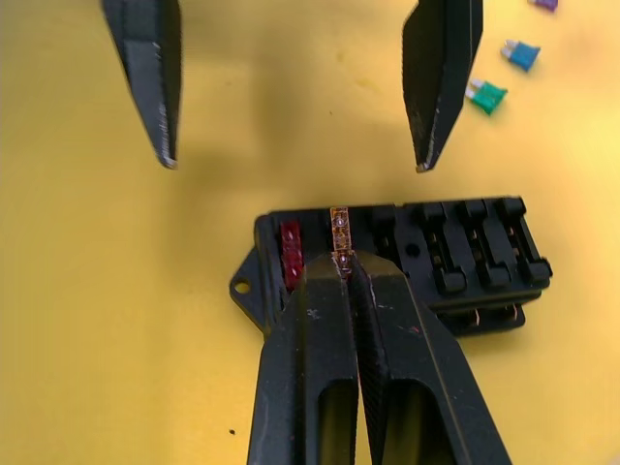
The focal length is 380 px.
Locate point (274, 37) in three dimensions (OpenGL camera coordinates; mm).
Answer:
(-18, 93, -184)

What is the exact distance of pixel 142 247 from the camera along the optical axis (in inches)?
5.09

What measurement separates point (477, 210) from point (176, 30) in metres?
0.111

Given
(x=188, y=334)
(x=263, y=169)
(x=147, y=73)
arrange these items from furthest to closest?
(x=263, y=169)
(x=188, y=334)
(x=147, y=73)

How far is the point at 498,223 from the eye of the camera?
0.134 meters

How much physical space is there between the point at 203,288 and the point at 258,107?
82mm

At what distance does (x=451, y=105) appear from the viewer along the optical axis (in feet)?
0.343

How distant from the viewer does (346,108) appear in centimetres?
17.2

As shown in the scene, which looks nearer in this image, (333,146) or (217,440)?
(217,440)

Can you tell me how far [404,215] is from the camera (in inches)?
5.23

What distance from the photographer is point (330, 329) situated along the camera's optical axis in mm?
65

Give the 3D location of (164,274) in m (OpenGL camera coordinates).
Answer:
(-0.049, -0.015, -0.127)

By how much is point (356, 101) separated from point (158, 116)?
0.103m

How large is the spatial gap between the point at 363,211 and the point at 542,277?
2.44 inches

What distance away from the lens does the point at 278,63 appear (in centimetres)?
17.7

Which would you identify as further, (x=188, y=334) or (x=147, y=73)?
(x=188, y=334)

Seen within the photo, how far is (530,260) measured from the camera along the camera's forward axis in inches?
5.08

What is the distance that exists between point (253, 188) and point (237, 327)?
5.3cm

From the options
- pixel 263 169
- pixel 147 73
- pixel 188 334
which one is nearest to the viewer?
pixel 147 73

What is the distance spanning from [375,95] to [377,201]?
0.057 metres

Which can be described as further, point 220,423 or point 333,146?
point 333,146

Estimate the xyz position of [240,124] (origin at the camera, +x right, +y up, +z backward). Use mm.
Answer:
(-29, 44, -159)

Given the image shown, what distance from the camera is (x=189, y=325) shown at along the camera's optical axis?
0.121 m
